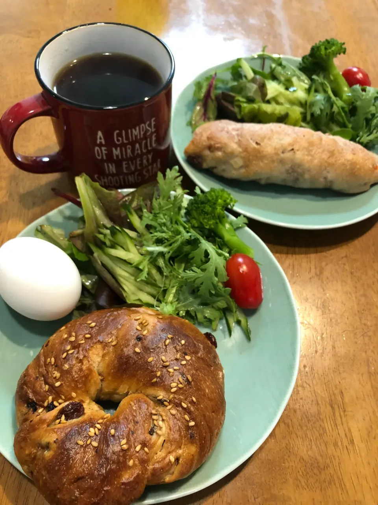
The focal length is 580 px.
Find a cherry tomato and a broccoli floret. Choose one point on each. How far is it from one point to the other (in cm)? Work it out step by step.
Cherry tomato: pixel (244, 281), depth ≈ 35.4 cm
Broccoli floret: pixel (215, 217), depth ≈ 37.4 cm
Offset in the image plane ≈ 4.3 cm
Depth offset = 37.4 - 35.4 = 2.0 cm
Total distance = √(offset in the image plane² + depth offset²) = √(4.3² + 2.0²) = 4.7 cm
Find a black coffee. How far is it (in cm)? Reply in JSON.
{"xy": [107, 79], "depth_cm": 37.7}
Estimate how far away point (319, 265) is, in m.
0.402
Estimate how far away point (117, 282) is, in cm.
36.1
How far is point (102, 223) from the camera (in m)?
0.368
